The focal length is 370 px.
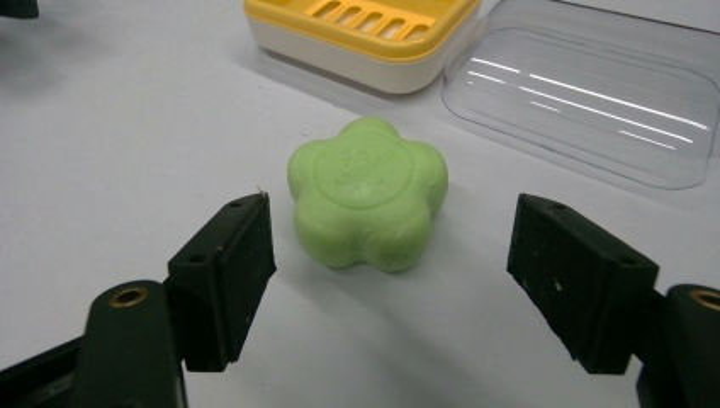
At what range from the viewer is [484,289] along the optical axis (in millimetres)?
145

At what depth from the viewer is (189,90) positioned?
0.758 feet

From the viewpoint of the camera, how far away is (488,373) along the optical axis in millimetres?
128

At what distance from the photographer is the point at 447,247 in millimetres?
156

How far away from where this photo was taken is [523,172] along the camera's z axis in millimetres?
175

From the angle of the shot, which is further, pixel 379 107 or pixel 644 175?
pixel 379 107

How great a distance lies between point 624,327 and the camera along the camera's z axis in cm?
6.8

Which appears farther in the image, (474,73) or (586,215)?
(474,73)

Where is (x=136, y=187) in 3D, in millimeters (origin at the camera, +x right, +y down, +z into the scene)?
(-115, -8, 189)

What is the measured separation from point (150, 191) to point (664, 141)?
25.6cm

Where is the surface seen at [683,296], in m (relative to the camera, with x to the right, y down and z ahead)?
(0.056, 0.016, 0.063)

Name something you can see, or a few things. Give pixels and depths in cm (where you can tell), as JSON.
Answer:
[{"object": "yellow soap dish", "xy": [357, 33], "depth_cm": 18.9}, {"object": "clear plastic lid", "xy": [586, 102]}, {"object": "green flower-shaped soap", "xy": [369, 196], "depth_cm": 13.1}]

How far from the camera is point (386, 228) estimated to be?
0.414 ft

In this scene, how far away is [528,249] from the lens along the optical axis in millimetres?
92

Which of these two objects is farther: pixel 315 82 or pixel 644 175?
pixel 315 82

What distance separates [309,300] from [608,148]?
0.520 feet

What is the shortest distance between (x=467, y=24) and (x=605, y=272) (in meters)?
0.181

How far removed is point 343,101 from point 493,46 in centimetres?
10.2
